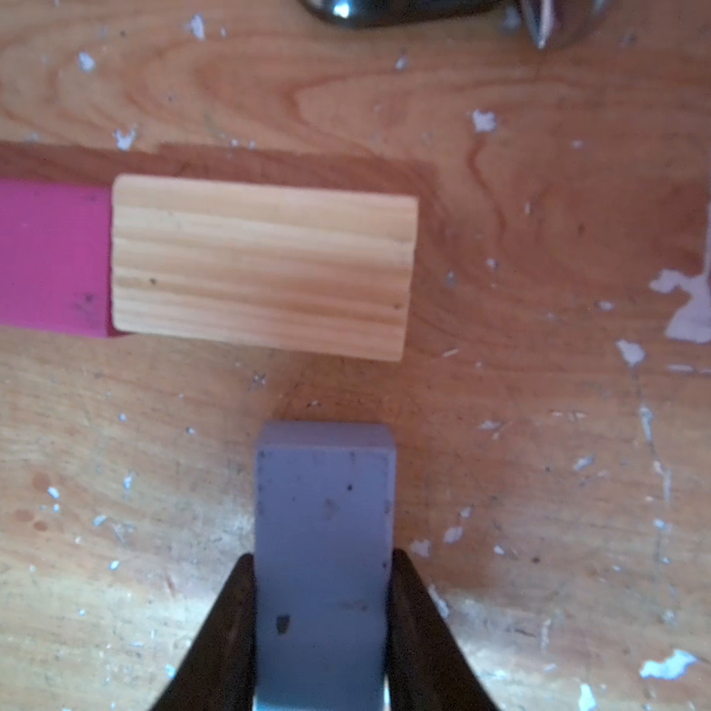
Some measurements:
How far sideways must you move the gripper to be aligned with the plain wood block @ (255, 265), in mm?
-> 14 mm to the left.
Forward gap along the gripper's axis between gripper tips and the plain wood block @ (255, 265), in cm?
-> 1.4 cm.
